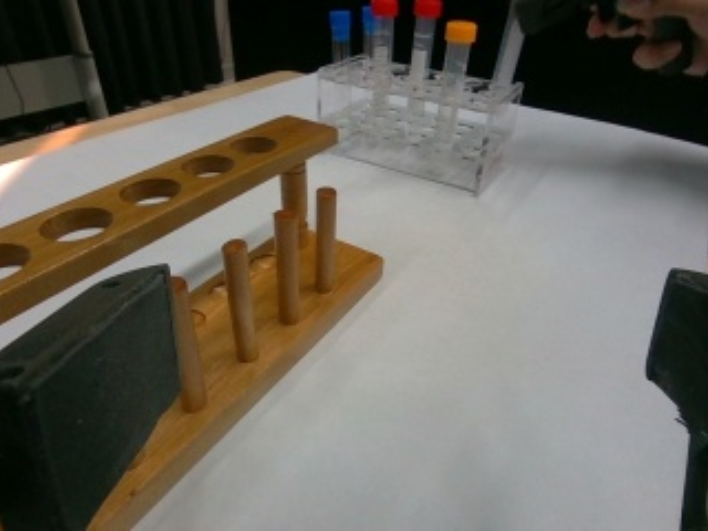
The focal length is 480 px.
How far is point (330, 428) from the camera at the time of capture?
201 mm

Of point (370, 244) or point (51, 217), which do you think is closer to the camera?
point (51, 217)

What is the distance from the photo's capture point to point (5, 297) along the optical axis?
136 mm

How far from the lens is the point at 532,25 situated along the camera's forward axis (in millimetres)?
348

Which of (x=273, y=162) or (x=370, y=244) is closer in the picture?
(x=273, y=162)

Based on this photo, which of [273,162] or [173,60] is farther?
[173,60]

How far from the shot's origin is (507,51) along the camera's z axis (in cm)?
37.8

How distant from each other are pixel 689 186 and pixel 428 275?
0.943 feet

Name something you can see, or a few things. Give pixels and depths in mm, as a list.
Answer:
- wooden rack (120, 211): 172 mm

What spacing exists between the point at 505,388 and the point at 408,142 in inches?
9.22

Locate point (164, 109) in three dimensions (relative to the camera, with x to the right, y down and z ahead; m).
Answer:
(-0.229, -0.189, 0.586)

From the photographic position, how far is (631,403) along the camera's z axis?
0.216 metres

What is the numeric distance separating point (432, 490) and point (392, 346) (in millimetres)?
76

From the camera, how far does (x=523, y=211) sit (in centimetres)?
36.4

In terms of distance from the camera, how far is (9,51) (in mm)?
1836

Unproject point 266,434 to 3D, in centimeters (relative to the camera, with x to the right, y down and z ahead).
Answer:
(-3.6, 6.9, 19.8)

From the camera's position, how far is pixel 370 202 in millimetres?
366

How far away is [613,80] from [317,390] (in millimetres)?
902
